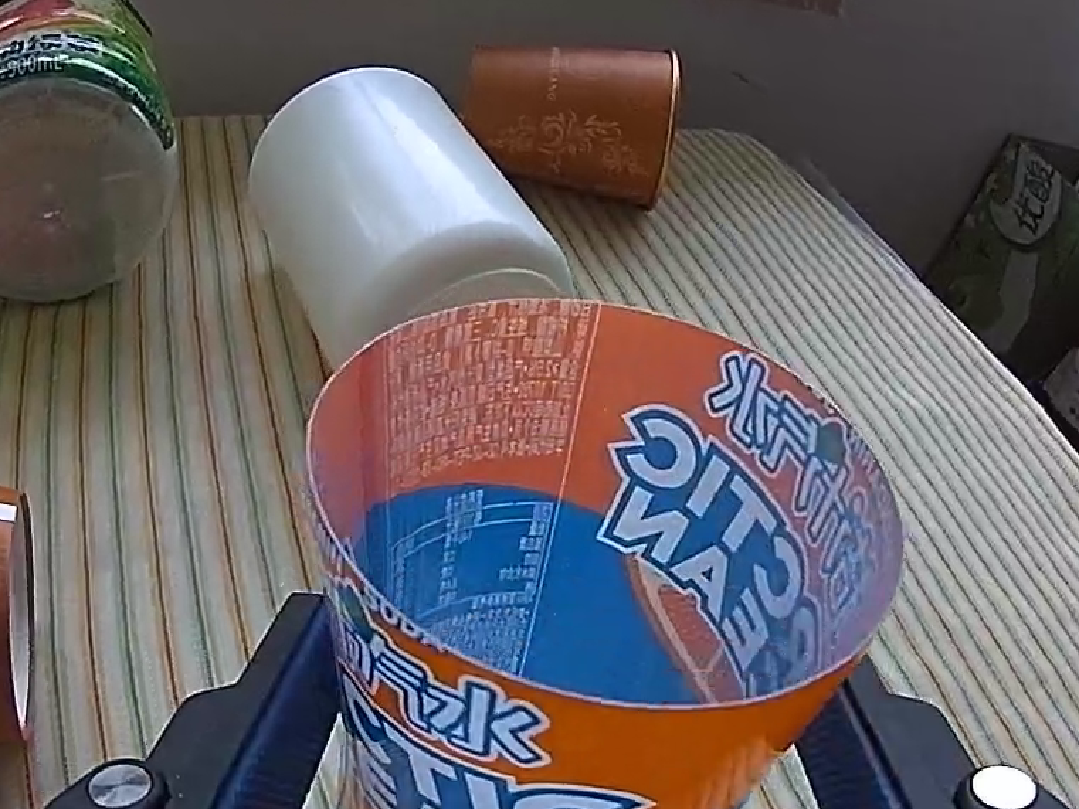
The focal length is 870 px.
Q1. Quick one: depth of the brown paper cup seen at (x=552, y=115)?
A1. 34.0 centimetres.

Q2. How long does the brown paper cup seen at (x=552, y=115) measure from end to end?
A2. 8.5 centimetres.

